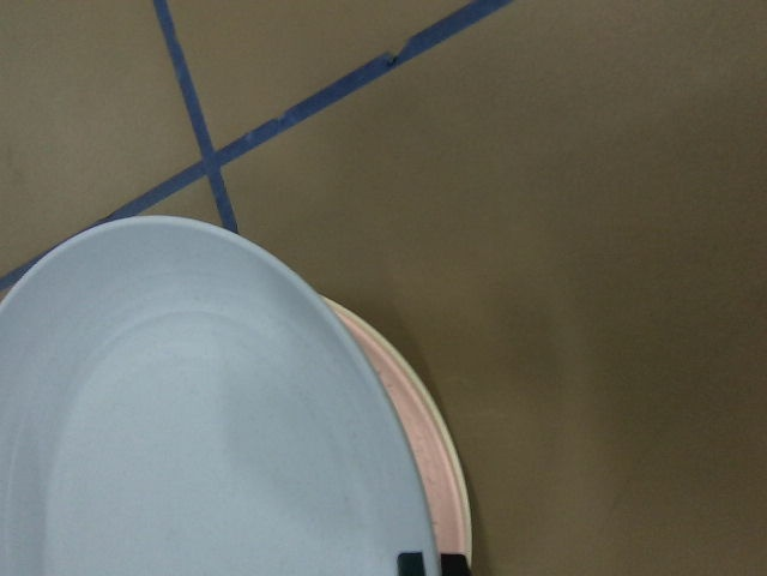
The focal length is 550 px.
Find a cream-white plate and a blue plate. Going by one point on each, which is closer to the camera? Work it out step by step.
Cream-white plate: pixel (456, 486), depth: about 25.3 cm
Blue plate: pixel (181, 420), depth: about 20.0 cm
Comparison: 20.0 < 25.3
Closer to the camera: blue plate
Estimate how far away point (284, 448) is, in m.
0.190
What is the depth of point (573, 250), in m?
0.248
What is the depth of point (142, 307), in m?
0.205
